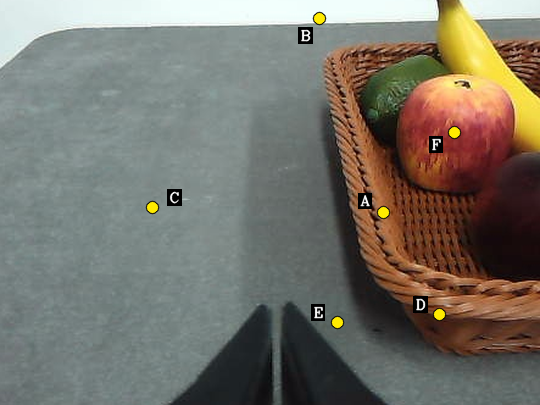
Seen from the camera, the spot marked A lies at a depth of 251 millimetres.
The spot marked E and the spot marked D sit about 77 millimetres from each other.
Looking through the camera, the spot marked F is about 318 millimetres away.
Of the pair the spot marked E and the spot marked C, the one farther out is the spot marked C.
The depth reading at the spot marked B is 699 millimetres.
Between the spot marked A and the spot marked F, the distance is 98 millimetres.
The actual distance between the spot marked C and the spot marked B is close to 432 millimetres.
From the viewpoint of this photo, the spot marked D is 211 millimetres away.
